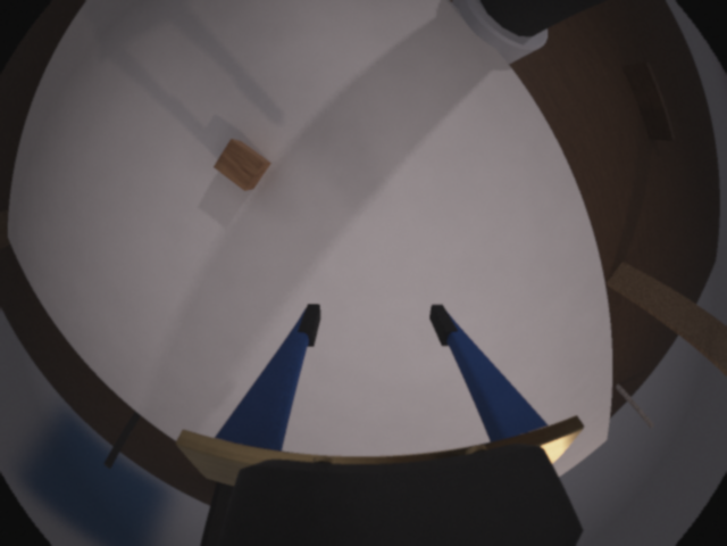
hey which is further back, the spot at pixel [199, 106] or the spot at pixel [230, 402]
The spot at pixel [230, 402].

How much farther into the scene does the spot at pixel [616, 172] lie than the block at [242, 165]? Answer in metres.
0.68 m.

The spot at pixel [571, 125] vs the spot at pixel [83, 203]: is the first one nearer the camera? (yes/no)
No.

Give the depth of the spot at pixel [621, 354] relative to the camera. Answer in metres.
1.42 m.

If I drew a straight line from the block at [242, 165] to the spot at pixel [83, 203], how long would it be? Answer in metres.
0.24 m.

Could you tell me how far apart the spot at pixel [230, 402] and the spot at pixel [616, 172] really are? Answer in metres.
1.81 m.

